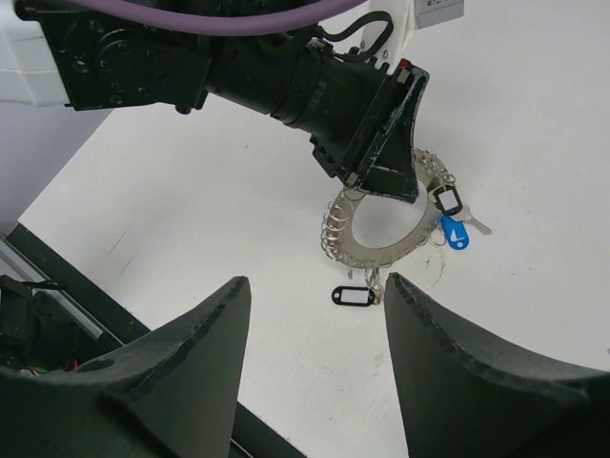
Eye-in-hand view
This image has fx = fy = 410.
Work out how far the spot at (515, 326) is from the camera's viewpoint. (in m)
0.392 metres
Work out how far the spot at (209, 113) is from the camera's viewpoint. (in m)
0.651 metres
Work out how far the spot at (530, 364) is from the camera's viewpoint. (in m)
0.069 metres
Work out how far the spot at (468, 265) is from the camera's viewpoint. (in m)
0.431 metres
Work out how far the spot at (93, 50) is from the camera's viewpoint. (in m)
0.210 metres
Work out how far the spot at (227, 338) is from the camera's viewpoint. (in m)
0.112 metres
